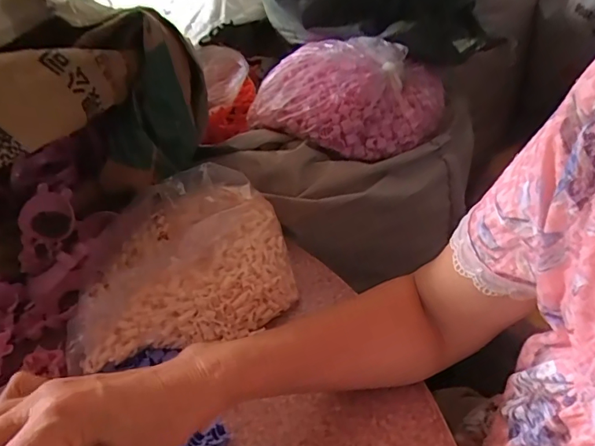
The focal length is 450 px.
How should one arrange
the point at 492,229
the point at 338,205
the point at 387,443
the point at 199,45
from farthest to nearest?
the point at 199,45
the point at 338,205
the point at 387,443
the point at 492,229

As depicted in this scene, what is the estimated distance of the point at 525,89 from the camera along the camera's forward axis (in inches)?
45.35

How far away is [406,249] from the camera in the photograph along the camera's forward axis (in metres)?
0.708

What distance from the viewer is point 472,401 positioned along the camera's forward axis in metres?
0.581

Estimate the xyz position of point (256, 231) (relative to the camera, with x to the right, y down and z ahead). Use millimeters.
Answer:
(-45, 10, 493)

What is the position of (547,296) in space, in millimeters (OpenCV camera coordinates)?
(158, 47, 286)

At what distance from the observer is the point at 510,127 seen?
119.9 cm

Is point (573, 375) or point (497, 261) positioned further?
point (497, 261)

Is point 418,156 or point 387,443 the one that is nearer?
point 387,443

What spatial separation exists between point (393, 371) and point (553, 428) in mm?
119

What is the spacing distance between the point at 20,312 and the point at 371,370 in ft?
1.286

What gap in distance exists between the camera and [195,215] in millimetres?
534

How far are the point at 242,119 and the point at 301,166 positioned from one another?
24.6cm

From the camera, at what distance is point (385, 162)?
2.089 feet

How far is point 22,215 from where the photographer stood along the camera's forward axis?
1.777 ft

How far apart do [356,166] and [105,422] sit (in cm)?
46.6

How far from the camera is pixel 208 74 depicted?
919 mm

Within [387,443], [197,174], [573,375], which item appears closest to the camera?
[573,375]

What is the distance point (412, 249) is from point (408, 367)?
36.5 cm

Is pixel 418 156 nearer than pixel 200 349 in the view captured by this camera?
No

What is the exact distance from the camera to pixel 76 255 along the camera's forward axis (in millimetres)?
530

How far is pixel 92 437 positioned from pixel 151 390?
0.037m

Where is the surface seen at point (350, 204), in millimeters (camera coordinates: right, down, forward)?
(71, -25, 604)
